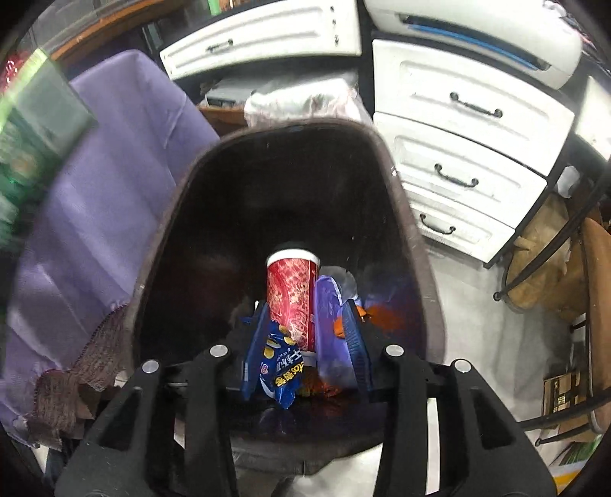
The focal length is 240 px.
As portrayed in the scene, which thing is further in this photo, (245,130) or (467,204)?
(467,204)

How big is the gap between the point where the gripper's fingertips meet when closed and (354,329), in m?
0.040

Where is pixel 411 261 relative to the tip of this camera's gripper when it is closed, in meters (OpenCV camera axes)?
(0.062, -0.028, 0.002)

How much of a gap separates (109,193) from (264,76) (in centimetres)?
75.0

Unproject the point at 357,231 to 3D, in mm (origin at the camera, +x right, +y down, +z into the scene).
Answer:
(71, -22, 321)

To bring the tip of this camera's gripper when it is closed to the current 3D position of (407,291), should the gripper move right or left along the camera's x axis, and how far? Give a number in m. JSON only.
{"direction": "right", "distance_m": 0.063}

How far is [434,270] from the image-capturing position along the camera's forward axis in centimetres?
66.6

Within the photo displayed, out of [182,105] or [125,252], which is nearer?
[125,252]

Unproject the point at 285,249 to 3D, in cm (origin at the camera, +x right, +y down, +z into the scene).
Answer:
(-3.1, 0.3, 35.2)

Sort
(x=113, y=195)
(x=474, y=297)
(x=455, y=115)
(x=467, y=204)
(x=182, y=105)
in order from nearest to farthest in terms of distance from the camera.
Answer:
(x=113, y=195)
(x=182, y=105)
(x=455, y=115)
(x=467, y=204)
(x=474, y=297)

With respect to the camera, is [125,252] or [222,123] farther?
[222,123]

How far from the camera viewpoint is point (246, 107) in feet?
1.920

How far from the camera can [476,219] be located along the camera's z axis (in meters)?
0.490

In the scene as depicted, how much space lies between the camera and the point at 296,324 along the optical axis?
280mm

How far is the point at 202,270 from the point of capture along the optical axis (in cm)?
23.6

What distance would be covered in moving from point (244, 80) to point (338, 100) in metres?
0.516

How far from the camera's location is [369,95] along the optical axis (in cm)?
42.5

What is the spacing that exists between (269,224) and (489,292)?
71.4cm

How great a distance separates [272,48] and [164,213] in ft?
1.639

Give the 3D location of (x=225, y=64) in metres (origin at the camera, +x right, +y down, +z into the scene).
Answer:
(-0.236, -0.534, 0.503)

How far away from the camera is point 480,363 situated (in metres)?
0.478

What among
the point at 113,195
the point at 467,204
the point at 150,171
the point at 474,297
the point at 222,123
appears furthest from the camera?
the point at 222,123

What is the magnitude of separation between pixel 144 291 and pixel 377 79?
51.7cm

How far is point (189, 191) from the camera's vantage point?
0.218m

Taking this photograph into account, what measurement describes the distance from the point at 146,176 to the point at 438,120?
506 millimetres

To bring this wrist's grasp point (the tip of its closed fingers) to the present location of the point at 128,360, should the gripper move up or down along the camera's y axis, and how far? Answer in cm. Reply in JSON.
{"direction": "down", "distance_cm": 4.1}

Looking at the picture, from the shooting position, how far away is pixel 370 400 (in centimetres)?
6.3
